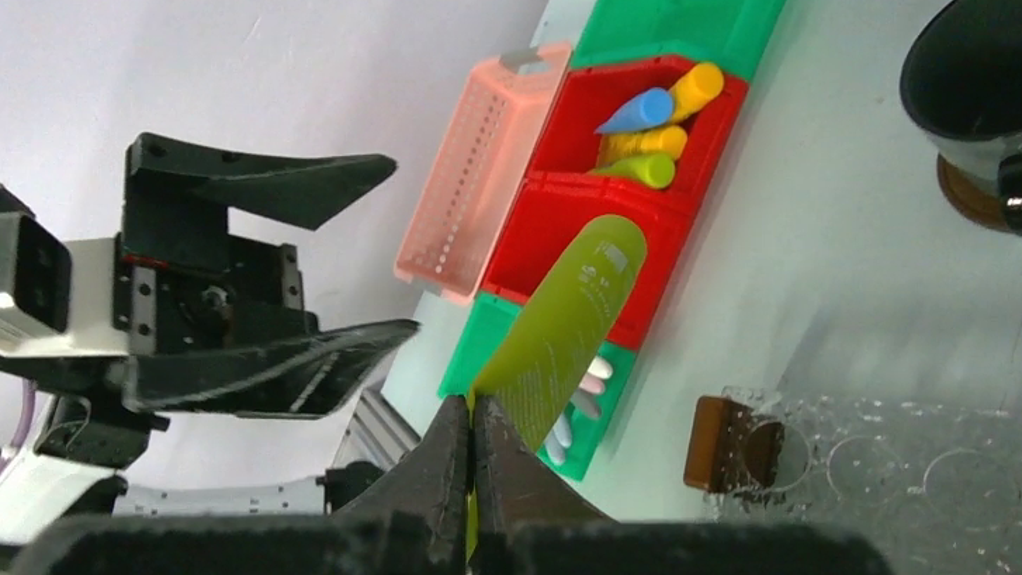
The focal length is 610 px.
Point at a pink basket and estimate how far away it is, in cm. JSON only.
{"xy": [512, 85], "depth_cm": 77.0}
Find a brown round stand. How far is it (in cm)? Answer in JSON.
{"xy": [972, 201], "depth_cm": 34.1}
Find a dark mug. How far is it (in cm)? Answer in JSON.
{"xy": [984, 63], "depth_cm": 31.5}
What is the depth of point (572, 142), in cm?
62.5
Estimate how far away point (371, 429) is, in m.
0.886
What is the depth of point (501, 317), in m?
0.634
